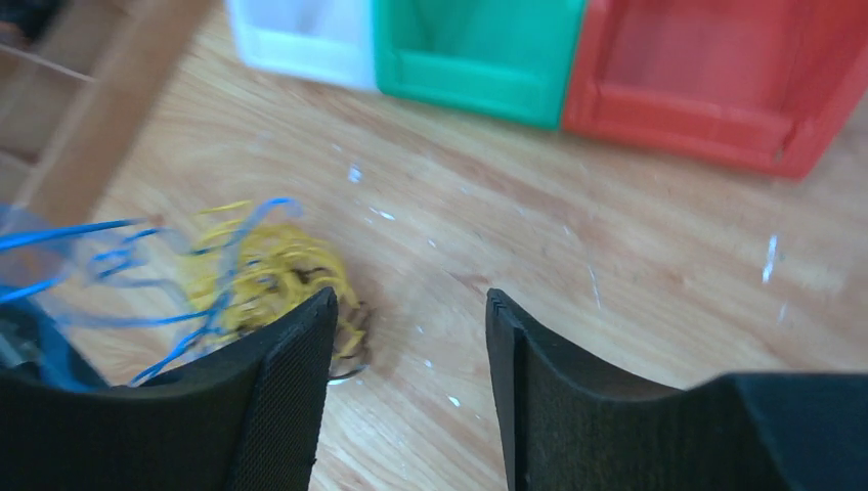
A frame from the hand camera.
If this photo were placed immediately to the right of another photo, would the red bin at (722, 81) be closer to the join than to this photo's outer edge?
Answer: no
Which side of the frame should the arm head for if it wants to touch the red bin at (722, 81): right or left?
Answer: right
To slide the white bin at (302, 38) toward the centre of the photo, which side of it should I push, right or left?
Answer: left
If air were blown at the white bin at (302, 38) from the photo's middle outward, which way would the white bin at (302, 38) be pushed, right or left?
Answer: left
